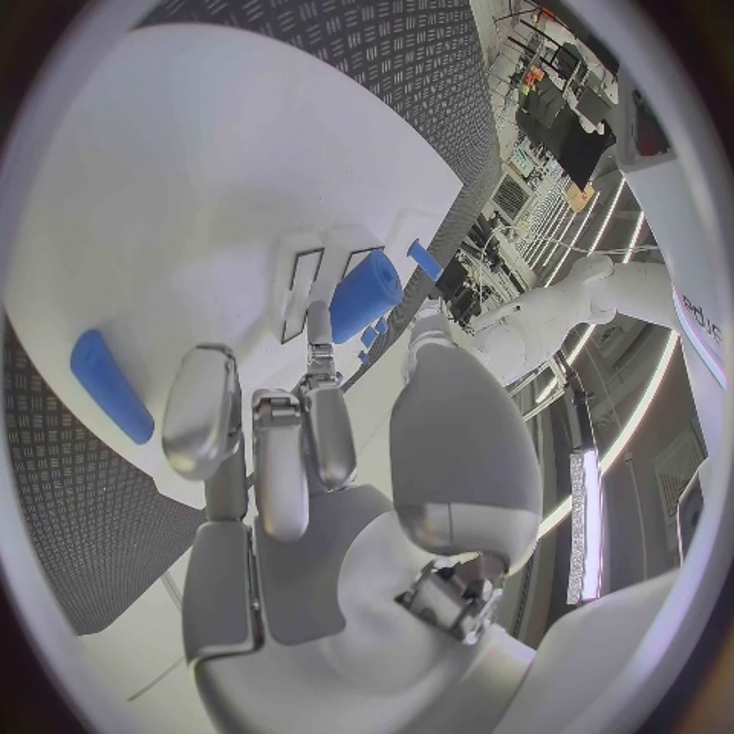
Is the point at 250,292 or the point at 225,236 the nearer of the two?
the point at 225,236

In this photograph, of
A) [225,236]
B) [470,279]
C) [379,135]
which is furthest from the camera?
[470,279]

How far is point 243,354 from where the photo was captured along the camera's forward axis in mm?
116

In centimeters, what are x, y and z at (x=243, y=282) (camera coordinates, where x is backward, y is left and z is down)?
(-8.5, 5.5, -3.2)

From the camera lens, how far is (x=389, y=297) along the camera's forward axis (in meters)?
0.123

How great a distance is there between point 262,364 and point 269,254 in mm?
73

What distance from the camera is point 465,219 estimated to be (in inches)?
14.87

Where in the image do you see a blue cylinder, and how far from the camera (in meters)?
(366, 295), 0.123 meters

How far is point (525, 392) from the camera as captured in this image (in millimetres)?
1825

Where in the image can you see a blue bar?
(110, 384)

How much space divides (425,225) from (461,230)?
27.6 centimetres

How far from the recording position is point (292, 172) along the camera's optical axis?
0.222 feet

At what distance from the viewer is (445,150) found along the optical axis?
144 millimetres

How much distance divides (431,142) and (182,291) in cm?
18.6

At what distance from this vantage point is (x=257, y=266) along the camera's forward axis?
8.6 cm

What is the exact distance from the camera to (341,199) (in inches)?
3.91

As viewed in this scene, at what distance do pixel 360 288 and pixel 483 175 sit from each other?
36.9 cm

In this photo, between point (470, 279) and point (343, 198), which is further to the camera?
point (470, 279)

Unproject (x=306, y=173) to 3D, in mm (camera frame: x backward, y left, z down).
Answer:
(-73, 23, -67)
